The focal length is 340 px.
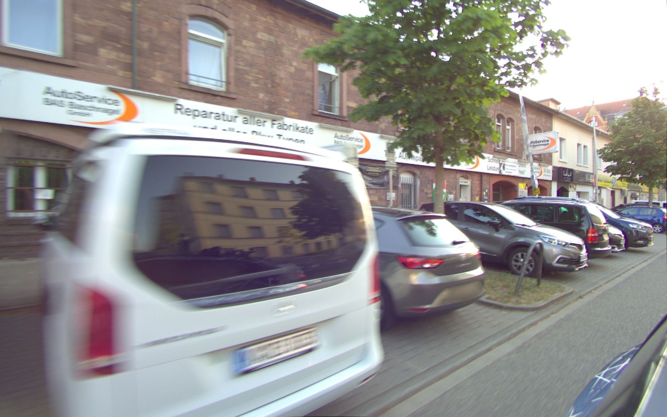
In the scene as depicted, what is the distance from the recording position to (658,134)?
21.9 m

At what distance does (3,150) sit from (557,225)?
1231 centimetres

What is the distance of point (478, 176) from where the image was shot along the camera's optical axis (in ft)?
61.2

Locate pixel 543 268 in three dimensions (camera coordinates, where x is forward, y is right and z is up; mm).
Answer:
(7106, 4421, -1262)

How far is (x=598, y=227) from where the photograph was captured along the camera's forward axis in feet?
28.0

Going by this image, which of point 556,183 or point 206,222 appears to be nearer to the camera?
point 206,222

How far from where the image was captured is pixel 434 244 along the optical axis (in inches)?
184

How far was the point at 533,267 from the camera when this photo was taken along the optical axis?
7.17 meters

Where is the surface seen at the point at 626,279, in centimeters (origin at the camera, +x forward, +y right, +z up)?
(726, 626, -152)

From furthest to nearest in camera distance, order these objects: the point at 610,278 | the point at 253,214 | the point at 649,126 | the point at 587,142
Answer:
the point at 587,142
the point at 649,126
the point at 610,278
the point at 253,214

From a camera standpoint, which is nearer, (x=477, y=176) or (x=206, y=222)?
(x=206, y=222)

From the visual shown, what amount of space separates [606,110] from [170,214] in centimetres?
8495

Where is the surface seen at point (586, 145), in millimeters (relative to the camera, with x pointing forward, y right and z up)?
(28607, 21377, 4722)

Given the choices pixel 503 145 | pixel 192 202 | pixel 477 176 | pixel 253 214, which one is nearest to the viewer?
pixel 192 202

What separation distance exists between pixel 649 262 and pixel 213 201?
484 inches

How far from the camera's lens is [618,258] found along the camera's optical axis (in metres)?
10.1

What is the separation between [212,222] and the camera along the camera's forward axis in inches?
64.7

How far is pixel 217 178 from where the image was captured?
1690 millimetres

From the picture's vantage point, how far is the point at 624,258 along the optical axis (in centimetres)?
1009

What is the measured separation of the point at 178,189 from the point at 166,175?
0.26 feet

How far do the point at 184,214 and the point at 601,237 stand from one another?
32.9 feet

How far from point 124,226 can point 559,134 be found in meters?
29.7
